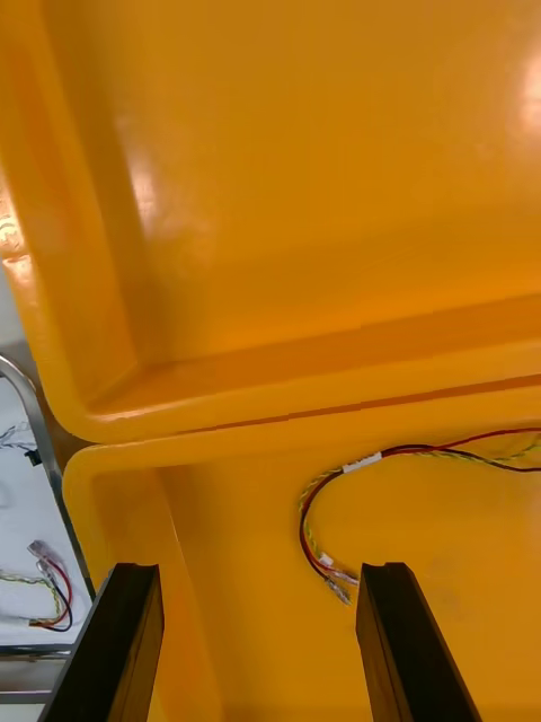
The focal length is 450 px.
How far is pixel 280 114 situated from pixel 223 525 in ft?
0.798

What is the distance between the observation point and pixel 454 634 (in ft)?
0.939

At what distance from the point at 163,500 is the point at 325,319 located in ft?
0.513

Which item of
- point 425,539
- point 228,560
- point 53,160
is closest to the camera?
point 53,160

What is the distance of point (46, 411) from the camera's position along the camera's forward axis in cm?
25.5

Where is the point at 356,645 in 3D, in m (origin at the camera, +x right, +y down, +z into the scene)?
(0.065, 0.193, 0.299)

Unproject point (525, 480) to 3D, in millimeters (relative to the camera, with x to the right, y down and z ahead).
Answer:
(152, 69, 254)

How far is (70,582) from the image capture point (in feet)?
1.041

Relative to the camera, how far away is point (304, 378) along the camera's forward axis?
7.62 inches

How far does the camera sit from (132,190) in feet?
0.801

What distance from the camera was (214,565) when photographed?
0.979 feet

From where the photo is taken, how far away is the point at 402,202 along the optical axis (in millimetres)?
227

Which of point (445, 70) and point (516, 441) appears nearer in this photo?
point (445, 70)

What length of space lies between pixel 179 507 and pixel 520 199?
26.3 centimetres

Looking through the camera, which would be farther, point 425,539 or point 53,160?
point 425,539

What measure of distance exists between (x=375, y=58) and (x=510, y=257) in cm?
11.9

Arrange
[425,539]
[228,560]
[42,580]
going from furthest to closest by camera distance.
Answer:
[42,580]
[228,560]
[425,539]

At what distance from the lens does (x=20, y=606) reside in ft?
1.087

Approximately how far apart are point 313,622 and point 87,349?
0.233 m

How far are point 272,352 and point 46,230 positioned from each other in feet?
0.410

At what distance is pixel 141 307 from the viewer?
0.854 ft

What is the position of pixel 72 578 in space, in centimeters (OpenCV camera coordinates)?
(-13.5, 15.6, 31.6)

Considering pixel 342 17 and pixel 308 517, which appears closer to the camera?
pixel 342 17
